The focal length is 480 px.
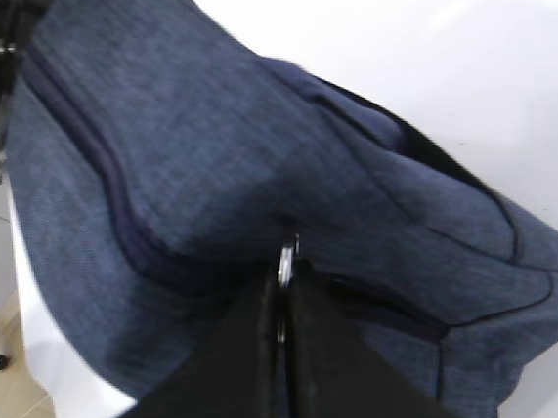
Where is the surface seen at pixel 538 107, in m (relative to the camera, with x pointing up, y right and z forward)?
(0.062, 0.159, 0.291)

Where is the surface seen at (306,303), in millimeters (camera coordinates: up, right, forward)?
(-18, 5, 94)

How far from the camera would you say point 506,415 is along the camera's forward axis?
23.3 cm

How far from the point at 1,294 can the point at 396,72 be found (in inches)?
79.74

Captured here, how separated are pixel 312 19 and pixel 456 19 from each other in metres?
0.140

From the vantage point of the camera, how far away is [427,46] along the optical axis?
359 mm

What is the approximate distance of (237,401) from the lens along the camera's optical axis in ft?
0.213

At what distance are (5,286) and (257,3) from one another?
73.32 inches

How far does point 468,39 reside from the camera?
0.341 metres

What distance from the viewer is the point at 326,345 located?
3.17 inches

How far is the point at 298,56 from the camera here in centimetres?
43.0

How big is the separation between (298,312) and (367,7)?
382mm

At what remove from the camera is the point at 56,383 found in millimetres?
401

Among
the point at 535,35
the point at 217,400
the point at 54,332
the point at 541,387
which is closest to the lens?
the point at 217,400

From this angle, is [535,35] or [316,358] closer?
[316,358]

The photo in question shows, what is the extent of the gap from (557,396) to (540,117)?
0.158 meters

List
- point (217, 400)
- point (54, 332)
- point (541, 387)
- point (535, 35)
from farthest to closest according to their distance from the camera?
point (54, 332) > point (535, 35) > point (541, 387) > point (217, 400)

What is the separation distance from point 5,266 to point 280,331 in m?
2.093

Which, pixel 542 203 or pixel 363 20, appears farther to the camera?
pixel 363 20

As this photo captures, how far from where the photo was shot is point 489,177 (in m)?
0.287

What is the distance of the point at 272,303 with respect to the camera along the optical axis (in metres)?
0.096

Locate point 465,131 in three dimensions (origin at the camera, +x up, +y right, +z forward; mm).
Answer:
(51, 121, 310)

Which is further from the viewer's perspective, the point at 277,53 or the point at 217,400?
the point at 277,53
